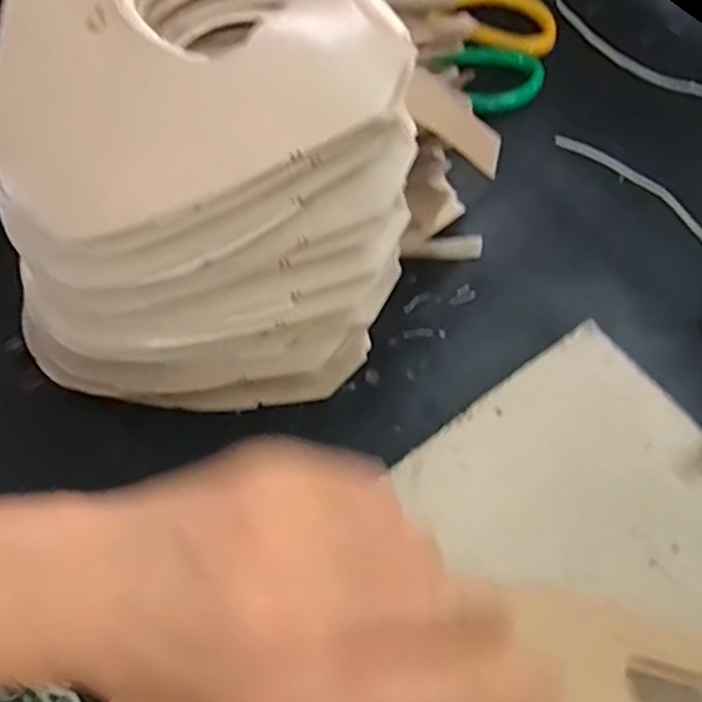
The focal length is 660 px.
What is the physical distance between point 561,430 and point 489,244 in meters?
0.13

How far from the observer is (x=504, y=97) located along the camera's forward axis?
44.4cm

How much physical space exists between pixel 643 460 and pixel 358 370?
154 mm

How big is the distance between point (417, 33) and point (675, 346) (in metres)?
0.22

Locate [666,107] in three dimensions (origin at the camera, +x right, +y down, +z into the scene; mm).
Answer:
(206, -159, 440)

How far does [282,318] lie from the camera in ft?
0.98

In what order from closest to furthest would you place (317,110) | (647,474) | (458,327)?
(317,110), (647,474), (458,327)

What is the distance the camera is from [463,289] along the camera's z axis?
0.39m

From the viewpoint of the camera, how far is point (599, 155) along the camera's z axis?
0.43 metres

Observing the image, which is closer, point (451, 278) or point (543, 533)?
point (543, 533)

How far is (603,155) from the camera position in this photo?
42.7cm

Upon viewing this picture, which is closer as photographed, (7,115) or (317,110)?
(317,110)

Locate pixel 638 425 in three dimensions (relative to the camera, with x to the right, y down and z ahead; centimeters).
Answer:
(14.4, 3.7, 33.1)

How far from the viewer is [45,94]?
280mm

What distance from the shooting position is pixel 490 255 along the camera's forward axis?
40.4 centimetres

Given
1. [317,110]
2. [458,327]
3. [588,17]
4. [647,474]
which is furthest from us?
[588,17]

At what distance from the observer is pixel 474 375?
36.8 cm

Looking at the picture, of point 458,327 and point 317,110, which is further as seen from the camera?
point 458,327

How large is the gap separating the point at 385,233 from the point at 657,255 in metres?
0.20

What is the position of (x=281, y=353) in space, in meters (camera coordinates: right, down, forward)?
(-0.035, 0.001, 0.335)

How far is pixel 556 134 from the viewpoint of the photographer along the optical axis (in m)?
0.44

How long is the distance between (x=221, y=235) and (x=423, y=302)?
0.16 meters

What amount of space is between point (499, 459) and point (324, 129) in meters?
0.17
